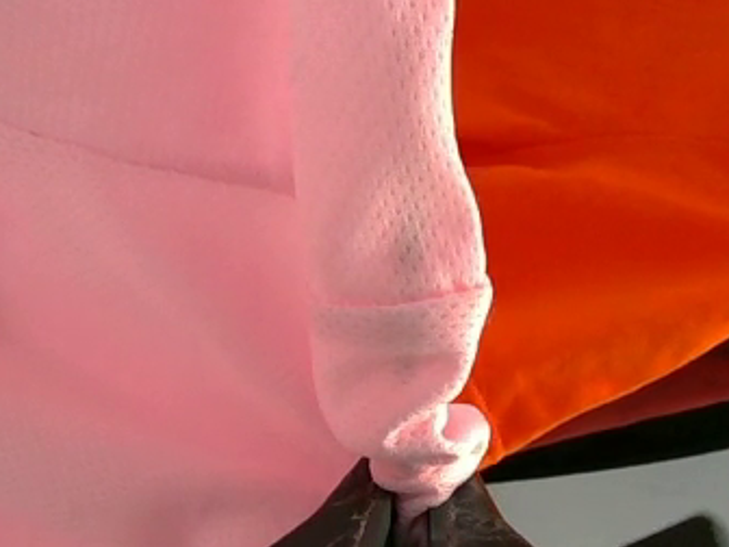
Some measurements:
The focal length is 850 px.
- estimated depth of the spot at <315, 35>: 11 cm
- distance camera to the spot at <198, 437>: 16 cm
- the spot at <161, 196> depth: 17 cm
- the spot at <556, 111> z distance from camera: 37 cm
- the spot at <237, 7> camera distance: 16 cm
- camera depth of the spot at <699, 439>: 43 cm
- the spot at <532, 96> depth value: 38 cm
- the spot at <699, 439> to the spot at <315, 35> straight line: 38 cm
